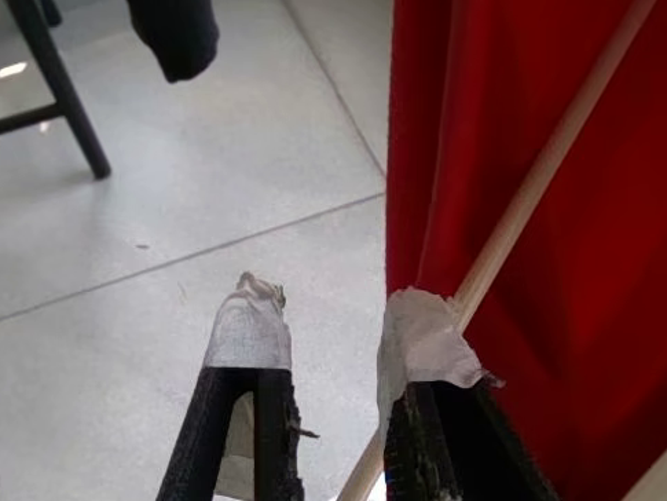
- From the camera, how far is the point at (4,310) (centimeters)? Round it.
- Roughly 118 cm.
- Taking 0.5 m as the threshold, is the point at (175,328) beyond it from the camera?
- Yes
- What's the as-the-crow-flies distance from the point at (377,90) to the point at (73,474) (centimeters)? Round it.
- Best guess: 73 cm.
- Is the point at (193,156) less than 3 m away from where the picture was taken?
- Yes
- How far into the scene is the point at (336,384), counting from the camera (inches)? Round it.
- The point at (336,384) sits about 42 in away.
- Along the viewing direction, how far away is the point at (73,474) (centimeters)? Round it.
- Approximately 102 cm.
